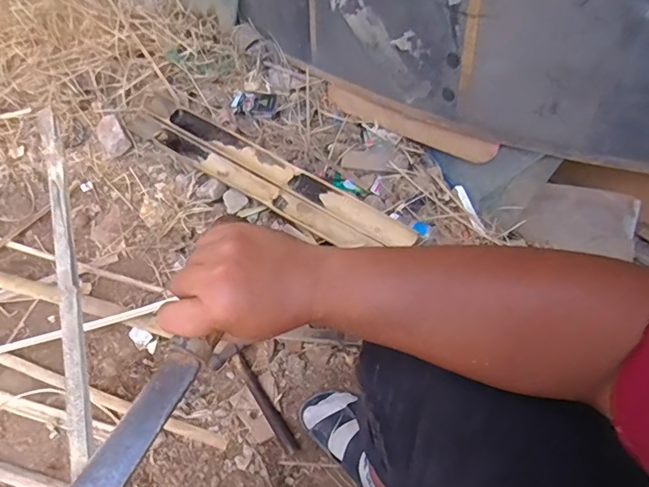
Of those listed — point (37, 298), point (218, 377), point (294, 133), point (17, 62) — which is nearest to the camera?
point (218, 377)

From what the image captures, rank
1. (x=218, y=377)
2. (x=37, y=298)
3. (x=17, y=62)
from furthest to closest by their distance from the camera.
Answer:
(x=17, y=62), (x=37, y=298), (x=218, y=377)

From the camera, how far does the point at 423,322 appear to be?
336 millimetres

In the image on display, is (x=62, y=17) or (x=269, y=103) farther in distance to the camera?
(x=62, y=17)

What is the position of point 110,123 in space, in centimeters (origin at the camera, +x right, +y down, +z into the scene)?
(-51.0, -28.4, 114.4)

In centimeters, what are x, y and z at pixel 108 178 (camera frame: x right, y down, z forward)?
(-51.3, -15.2, 113.6)

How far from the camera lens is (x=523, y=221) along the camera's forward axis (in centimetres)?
94.2

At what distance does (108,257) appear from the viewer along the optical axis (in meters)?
1.005

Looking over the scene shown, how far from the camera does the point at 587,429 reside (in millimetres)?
333

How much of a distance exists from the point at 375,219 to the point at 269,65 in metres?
0.548

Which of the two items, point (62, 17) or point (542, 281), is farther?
point (62, 17)

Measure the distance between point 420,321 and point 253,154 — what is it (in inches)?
31.85

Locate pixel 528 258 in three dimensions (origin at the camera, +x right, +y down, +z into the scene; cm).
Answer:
(13.7, 1.0, 33.4)

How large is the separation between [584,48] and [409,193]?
39.8 centimetres

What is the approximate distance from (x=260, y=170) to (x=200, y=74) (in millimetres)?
395

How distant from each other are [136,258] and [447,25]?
0.732 metres

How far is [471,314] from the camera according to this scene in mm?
324

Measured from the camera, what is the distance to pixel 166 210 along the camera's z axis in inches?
41.86

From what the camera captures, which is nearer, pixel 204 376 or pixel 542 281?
pixel 542 281

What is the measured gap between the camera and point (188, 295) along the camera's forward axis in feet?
1.127

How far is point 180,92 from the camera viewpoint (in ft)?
4.041

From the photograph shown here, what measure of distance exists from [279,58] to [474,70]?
22.41 inches

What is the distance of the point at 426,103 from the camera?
0.963 metres
